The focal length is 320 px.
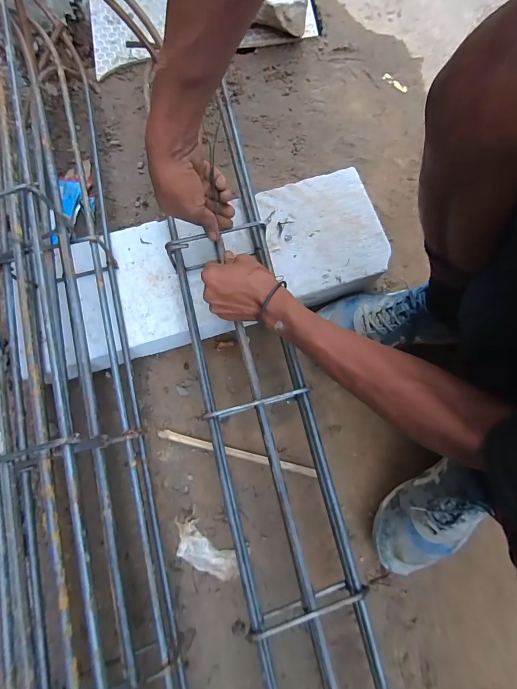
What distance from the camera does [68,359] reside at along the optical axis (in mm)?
480

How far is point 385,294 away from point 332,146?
0.34 meters

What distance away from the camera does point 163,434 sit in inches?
20.51

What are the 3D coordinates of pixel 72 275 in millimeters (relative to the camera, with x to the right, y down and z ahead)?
(-228, -85, 397)

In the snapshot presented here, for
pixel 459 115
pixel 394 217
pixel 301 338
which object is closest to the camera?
pixel 459 115

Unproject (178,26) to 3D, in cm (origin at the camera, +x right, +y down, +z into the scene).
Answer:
(-5.9, -23.6, 24.0)

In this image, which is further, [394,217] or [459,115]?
[394,217]

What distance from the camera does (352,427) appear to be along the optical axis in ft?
1.78

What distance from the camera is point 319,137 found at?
25.95 inches

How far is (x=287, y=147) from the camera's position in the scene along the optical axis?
65.6 cm

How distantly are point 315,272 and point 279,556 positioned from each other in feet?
1.46

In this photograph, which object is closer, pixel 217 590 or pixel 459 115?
pixel 459 115

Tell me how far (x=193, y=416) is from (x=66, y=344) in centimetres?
22.2

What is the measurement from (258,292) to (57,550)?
1.137 ft

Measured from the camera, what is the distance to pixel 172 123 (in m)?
0.30

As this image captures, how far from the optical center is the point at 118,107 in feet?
2.19

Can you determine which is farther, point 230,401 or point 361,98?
point 361,98

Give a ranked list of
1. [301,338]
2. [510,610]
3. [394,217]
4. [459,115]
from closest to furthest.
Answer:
[459,115] < [301,338] < [510,610] < [394,217]

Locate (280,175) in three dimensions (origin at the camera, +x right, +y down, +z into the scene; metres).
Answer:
(0.044, -0.337, 0.642)

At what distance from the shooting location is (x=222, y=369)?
56.1 cm

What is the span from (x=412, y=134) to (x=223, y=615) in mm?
930

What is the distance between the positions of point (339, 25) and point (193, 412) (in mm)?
900

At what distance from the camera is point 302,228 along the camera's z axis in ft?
1.75
